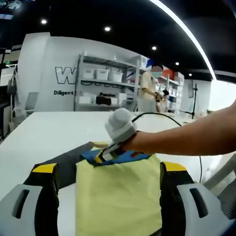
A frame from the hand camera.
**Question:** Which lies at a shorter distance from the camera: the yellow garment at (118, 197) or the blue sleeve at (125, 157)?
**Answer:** yellow garment

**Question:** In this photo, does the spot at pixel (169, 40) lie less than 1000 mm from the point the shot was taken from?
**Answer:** no

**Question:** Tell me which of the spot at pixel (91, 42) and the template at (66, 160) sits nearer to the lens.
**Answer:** template at (66, 160)

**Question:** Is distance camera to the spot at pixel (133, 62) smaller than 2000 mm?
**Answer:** no

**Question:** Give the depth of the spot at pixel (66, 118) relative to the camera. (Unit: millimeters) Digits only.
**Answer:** 789

